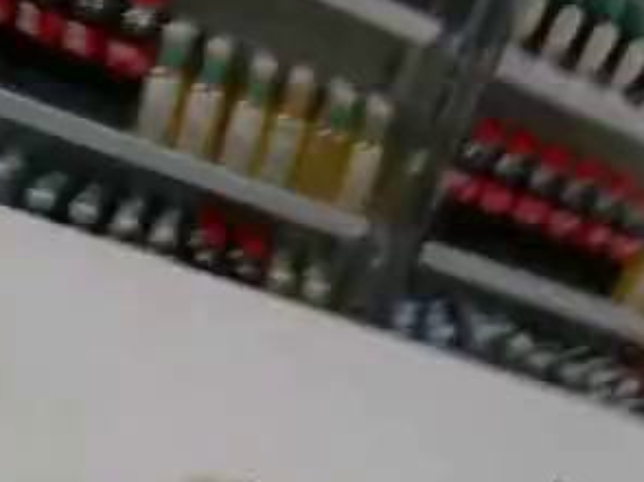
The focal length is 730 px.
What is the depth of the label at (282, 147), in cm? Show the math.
Actual span ≈ 11.3 cm
Endpoints: (273, 181), (291, 118)
Span in pixels = √((291 - 273)² + (181 - 118)²) = 66 px
Depth = focal length × actual span / span in pixels = 730 × 11.3 / 66 = 125.0 cm
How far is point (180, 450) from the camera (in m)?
0.363
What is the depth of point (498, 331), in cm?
150.5
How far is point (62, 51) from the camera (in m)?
1.163
